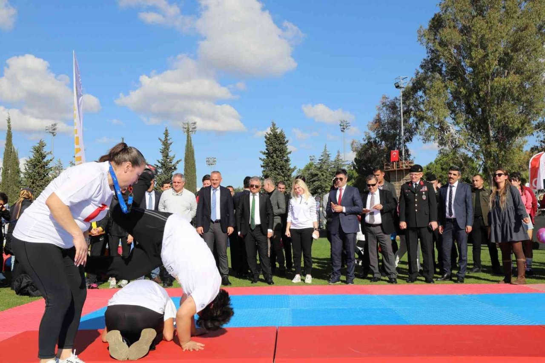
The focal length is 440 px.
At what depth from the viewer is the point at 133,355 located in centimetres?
350

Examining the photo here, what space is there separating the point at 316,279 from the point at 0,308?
5303 millimetres

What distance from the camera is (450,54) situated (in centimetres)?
2889

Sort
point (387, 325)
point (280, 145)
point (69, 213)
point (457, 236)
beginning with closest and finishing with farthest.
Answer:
point (69, 213) < point (387, 325) < point (457, 236) < point (280, 145)

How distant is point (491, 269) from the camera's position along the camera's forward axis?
9539 millimetres

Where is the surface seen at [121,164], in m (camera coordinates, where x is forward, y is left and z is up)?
(3.44, 1.18, 0.13)

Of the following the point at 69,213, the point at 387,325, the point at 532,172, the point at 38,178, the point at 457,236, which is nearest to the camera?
the point at 69,213

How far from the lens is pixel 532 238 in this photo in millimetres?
13000

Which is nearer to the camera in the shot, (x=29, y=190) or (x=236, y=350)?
(x=236, y=350)

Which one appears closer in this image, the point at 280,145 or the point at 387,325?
the point at 387,325

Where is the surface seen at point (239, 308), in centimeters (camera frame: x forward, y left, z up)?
(590, 44, -170)

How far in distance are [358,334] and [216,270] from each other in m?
1.49

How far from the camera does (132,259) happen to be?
4.10 m

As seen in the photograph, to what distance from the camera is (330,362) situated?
3365mm

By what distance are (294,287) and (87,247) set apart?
15.9ft

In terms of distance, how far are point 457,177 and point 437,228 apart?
1.07m

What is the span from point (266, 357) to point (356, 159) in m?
48.5

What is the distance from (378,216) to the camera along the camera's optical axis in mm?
8352

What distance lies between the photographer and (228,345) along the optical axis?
12.7 feet

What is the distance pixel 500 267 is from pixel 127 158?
346 inches

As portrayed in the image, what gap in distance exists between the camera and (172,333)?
160 inches

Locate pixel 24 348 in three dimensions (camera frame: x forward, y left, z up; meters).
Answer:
(3.87, 2.17, -1.47)

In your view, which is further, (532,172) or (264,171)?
(264,171)
